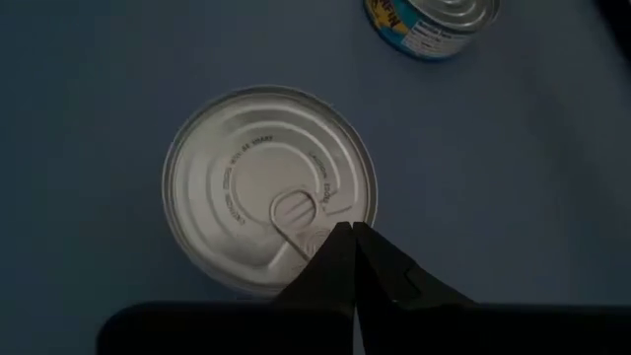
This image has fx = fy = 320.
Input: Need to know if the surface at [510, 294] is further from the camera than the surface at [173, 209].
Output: yes
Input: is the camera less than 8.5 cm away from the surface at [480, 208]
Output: no
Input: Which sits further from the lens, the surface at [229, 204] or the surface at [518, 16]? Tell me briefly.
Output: It's the surface at [518, 16].
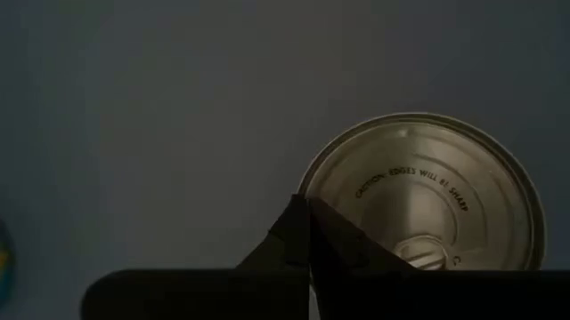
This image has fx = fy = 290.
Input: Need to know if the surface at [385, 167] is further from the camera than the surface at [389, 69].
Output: no
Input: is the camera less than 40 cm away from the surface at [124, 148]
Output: yes
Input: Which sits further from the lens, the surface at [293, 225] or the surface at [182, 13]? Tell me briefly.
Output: It's the surface at [182, 13].
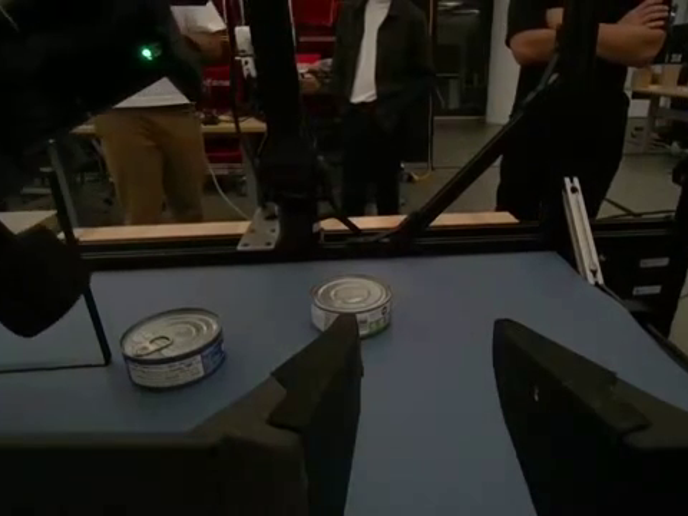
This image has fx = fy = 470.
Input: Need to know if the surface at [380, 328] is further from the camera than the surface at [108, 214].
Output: no
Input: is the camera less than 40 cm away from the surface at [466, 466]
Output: yes
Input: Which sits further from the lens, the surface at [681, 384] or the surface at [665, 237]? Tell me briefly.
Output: It's the surface at [665, 237].
